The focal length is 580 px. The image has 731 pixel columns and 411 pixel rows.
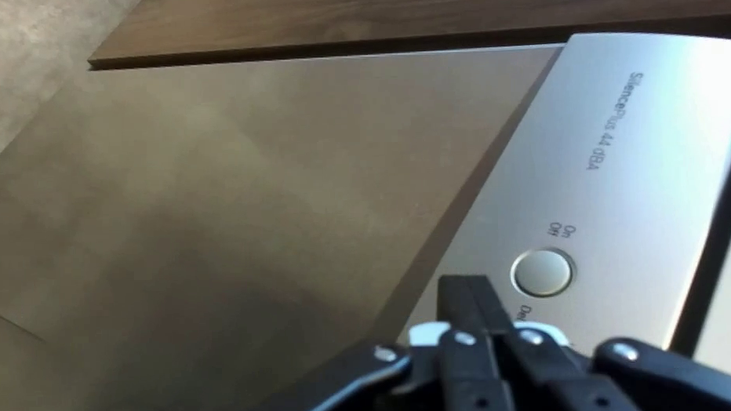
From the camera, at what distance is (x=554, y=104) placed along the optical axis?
0.279 meters

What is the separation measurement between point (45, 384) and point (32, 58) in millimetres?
498

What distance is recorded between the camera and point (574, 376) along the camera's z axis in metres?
0.105

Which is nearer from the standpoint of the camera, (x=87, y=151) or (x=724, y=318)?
(x=724, y=318)

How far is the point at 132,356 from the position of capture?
1.086ft

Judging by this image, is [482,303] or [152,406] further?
[152,406]

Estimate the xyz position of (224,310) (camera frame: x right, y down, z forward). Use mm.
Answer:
(-78, 59, 317)

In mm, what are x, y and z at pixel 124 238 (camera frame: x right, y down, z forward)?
(-174, 24, 415)

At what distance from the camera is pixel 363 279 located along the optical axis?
0.286 meters

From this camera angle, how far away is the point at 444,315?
0.488 ft

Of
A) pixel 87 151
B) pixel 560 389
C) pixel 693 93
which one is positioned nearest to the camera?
pixel 560 389

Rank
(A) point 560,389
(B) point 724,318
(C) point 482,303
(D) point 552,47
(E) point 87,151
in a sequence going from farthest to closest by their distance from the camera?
1. (E) point 87,151
2. (D) point 552,47
3. (B) point 724,318
4. (C) point 482,303
5. (A) point 560,389

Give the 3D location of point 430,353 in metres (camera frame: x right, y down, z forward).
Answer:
(0.015, 0.034, 0.130)

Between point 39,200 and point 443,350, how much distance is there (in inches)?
20.35

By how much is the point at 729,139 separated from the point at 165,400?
288mm

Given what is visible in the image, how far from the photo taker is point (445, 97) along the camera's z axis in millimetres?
334

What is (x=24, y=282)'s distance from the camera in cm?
44.8

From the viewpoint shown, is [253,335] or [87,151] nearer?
[253,335]

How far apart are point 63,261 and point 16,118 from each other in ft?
1.188

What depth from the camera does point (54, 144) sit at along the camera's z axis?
592 mm

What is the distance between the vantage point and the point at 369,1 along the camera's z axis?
0.432 meters

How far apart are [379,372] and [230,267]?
0.240 meters

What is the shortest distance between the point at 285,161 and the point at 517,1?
17.0 centimetres
